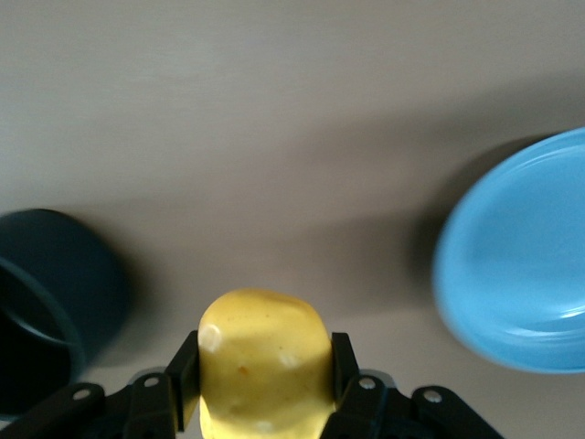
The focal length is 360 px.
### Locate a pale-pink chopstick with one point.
pale-pink chopstick not found

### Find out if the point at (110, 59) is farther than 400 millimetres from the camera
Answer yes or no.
no

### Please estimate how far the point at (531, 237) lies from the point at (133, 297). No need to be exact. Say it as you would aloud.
three hundred fifty millimetres

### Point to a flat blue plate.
(521, 255)

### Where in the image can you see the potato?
(265, 360)

